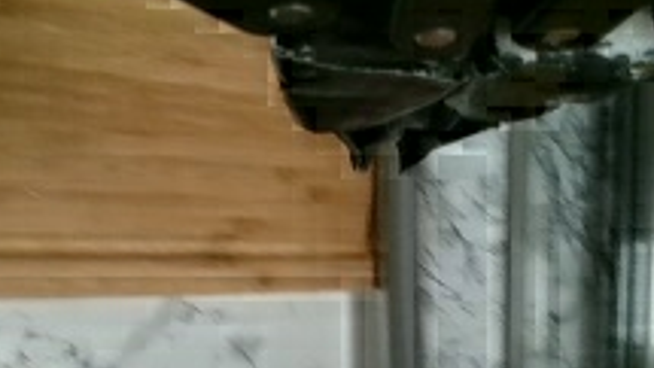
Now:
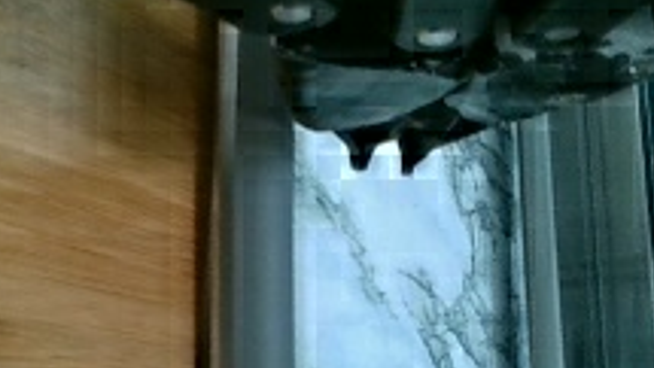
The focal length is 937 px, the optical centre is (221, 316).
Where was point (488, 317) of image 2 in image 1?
[583, 130]
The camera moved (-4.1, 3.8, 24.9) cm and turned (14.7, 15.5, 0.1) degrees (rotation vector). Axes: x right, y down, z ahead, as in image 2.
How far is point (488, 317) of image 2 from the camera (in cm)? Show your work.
Match in image 1: (583, 130)
Lens distortion: small
Without the rotation = (583, 130) rotated by (-14.7, -15.5, -0.1) degrees = (308, 378)
Disparity in x = 308 - 488 = -180 px
Pixels from centre = 308 - 221 = 87 px
Depth = (focal length · move right - pixels from centre · move ahead) / disparity = (937 · (-4.1) - 87 · 24.9) / (-180) = (-3841.7 - 2166.3) / (-180) = -6008 / (-180) = 33.4 cm
